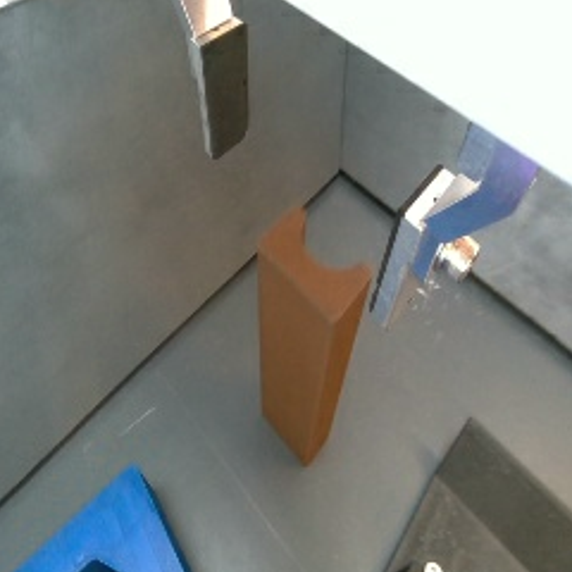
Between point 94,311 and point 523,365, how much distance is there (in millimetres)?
353

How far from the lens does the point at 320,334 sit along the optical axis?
169 mm

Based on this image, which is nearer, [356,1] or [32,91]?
[356,1]

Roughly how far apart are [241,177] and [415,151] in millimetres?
177

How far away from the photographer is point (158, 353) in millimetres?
312

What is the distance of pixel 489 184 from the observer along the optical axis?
0.087 meters

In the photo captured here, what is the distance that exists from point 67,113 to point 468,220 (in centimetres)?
27.7

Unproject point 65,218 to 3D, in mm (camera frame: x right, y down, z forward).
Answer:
(-160, -37, 264)

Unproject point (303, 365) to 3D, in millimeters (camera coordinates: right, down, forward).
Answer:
(9, 31, 197)

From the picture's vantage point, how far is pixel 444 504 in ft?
0.858

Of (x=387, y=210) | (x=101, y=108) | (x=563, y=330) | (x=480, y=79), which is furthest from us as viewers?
(x=387, y=210)

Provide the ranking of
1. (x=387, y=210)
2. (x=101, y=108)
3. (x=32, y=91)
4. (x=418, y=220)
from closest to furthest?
(x=418, y=220) → (x=32, y=91) → (x=101, y=108) → (x=387, y=210)

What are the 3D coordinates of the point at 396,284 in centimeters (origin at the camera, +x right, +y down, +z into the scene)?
(3.4, 0.0, 11.7)

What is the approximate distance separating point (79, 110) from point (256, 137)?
0.150 metres

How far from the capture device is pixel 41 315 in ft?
0.845

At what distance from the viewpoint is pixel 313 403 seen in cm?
21.1

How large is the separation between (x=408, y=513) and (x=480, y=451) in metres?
0.059

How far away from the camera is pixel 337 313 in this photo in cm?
15.8

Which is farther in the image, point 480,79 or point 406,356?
point 406,356

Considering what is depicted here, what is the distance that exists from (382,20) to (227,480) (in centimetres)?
24.9

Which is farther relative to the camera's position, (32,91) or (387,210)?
(387,210)

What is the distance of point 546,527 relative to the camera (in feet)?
0.783

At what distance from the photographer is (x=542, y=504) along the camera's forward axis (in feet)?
0.785
